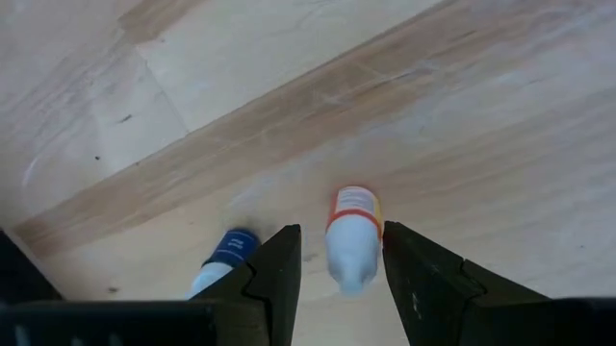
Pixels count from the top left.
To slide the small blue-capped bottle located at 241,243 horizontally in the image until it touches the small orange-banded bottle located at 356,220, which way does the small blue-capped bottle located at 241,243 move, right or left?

right

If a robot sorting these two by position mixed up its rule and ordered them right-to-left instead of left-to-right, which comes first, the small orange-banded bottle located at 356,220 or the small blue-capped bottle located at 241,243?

the small orange-banded bottle

